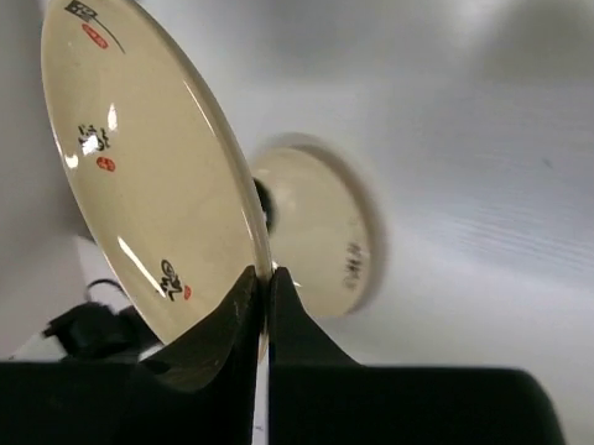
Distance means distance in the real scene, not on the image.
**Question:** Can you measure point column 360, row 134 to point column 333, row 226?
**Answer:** Straight line: 8.3 cm.

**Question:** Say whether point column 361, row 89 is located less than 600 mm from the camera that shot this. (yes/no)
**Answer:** yes

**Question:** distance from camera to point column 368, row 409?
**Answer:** It's about 3.2 cm away.

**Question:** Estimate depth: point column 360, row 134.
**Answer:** Somewhere near 35.5 cm.

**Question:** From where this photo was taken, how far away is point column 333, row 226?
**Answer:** Around 40.0 cm.

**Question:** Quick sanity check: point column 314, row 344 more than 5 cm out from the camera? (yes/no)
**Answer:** yes

